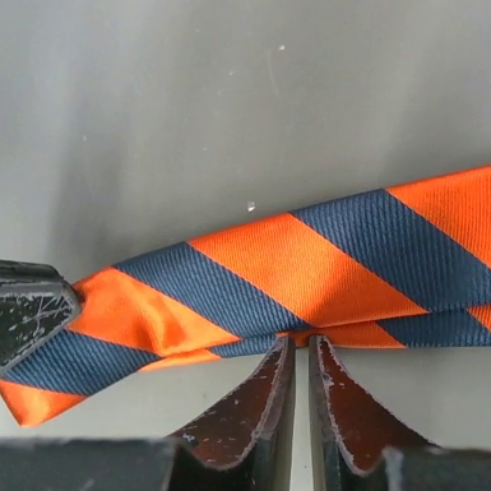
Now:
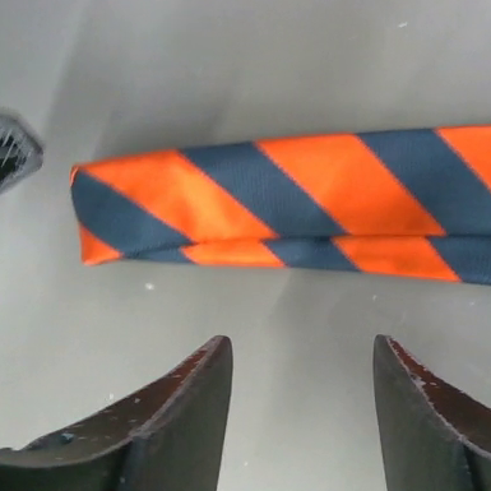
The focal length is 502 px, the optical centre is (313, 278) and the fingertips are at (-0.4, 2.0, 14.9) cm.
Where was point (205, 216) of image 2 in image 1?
[165, 330]
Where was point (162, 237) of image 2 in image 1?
[126, 361]
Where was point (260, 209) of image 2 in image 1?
[217, 314]
